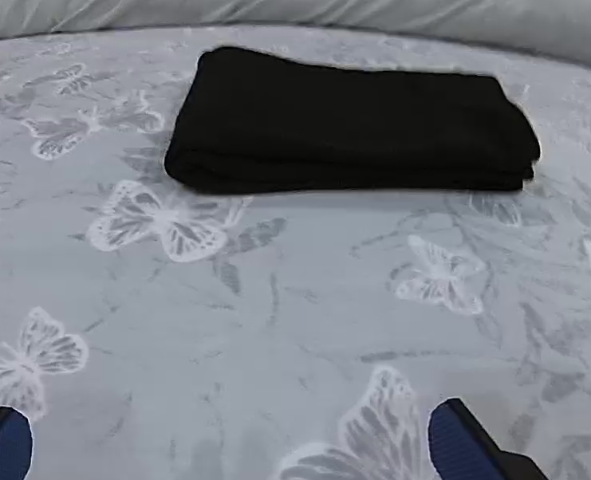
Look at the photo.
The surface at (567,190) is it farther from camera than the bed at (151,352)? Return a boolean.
true
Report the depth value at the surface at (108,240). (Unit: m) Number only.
0.320
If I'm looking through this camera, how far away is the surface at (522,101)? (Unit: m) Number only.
0.628
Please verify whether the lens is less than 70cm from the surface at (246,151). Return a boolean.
true
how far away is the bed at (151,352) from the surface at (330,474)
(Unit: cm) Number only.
11.3
